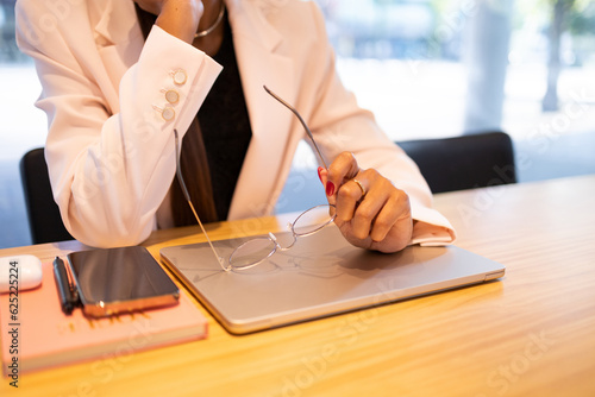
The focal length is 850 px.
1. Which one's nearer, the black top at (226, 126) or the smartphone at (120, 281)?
The smartphone
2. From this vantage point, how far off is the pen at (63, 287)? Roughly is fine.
69cm
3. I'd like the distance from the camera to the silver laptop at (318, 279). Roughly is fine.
74cm
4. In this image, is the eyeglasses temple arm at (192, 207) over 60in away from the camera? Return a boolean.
False
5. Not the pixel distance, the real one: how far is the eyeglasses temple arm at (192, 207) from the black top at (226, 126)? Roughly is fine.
36cm
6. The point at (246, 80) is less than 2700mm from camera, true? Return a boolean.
True
